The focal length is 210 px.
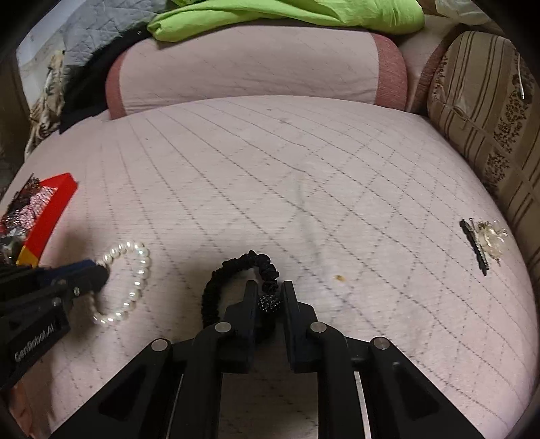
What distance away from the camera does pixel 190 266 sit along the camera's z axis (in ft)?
0.45

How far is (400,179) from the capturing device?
184mm

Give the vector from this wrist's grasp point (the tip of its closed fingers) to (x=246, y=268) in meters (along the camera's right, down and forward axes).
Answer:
(-0.014, -0.013, 0.004)

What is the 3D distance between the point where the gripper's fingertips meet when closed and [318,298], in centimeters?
3.2

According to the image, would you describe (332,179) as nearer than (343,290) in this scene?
No

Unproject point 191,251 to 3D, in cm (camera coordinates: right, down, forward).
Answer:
(-5.5, 1.4, 14.4)

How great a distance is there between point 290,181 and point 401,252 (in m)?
0.11

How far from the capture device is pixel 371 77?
1.028ft

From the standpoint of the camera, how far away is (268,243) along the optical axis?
5.71 inches

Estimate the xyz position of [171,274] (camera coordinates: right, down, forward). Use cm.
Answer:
(-6.7, 3.0, 13.3)

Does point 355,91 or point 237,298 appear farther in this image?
point 355,91

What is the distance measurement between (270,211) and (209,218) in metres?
0.05

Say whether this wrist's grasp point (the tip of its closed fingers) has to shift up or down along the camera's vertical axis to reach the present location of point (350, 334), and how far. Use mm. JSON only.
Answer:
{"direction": "down", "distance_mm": 23}

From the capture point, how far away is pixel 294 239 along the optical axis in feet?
0.48

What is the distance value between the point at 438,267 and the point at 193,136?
308mm

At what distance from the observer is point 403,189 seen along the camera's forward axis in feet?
0.57

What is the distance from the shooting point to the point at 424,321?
10.1 centimetres

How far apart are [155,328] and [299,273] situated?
102mm

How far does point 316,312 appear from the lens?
11.4 centimetres

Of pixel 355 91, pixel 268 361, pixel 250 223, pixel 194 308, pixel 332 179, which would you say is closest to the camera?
pixel 268 361

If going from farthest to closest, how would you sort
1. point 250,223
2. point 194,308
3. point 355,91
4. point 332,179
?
1. point 355,91
2. point 332,179
3. point 250,223
4. point 194,308

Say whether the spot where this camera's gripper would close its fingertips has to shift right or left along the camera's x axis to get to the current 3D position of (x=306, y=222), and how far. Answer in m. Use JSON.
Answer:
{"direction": "right", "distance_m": 0.029}

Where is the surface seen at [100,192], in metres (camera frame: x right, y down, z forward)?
(-0.201, -0.048, 0.188)

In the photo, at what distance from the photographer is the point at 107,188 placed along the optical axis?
191 millimetres

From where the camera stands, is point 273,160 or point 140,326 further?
point 273,160

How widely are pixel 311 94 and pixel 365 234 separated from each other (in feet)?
1.21

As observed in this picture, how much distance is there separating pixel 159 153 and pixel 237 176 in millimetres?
124
